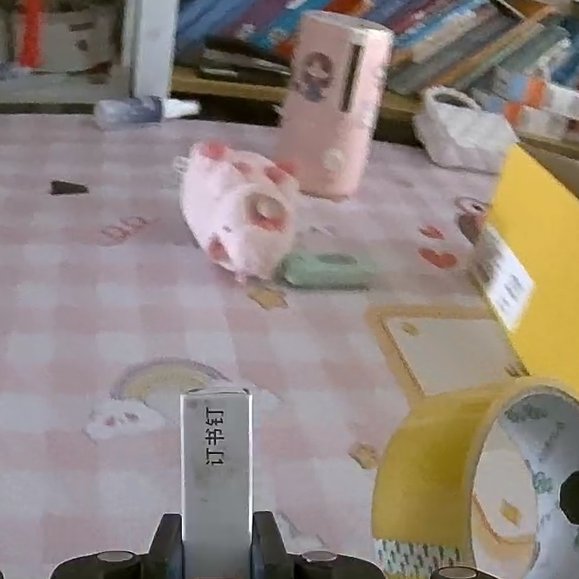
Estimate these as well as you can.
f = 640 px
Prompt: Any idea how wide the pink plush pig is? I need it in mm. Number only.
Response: 81

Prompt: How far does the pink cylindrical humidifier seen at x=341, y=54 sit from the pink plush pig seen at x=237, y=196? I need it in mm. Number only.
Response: 194

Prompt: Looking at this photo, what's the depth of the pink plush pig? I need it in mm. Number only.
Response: 399

